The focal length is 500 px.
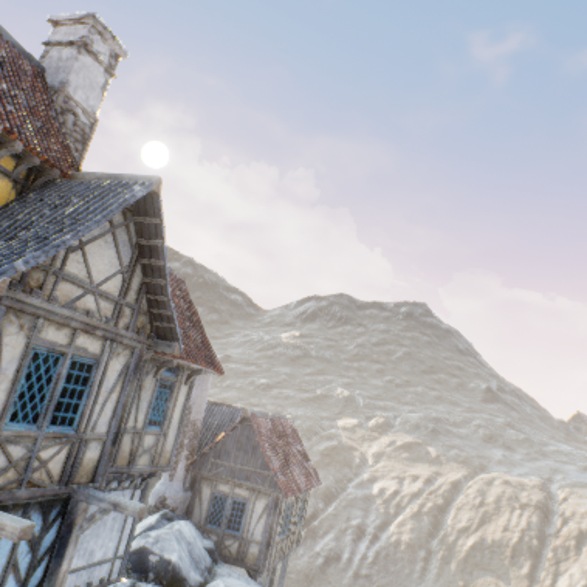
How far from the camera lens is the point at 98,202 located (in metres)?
9.29

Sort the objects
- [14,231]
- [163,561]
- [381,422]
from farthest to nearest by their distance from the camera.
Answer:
1. [381,422]
2. [163,561]
3. [14,231]

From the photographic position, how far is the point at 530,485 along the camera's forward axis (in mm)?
55831

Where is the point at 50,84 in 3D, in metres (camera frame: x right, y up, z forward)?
(-5.95, 5.18, 12.33)

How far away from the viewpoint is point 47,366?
8.85 m

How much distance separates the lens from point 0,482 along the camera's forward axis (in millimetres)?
8341

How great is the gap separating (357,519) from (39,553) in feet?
145

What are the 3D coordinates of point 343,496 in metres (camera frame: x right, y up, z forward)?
(5.37, -21.03, 52.73)

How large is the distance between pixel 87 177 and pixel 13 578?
7414 millimetres

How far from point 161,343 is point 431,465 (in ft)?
193

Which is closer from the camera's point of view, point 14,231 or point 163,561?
point 14,231

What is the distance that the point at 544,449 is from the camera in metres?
77.2

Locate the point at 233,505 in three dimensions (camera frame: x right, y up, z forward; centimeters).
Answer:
(-248, -896, 2181)

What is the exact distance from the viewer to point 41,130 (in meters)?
10.4

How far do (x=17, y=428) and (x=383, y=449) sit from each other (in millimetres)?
62608

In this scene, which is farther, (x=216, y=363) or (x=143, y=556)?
(x=143, y=556)

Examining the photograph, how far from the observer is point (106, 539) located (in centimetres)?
1367

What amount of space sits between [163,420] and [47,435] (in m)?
5.43

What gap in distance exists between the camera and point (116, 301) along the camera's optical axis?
1020cm

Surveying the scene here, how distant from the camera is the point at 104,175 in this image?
1028cm

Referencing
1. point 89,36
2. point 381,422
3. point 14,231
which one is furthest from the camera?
point 381,422

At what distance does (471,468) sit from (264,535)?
162 feet

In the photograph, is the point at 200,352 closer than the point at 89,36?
No
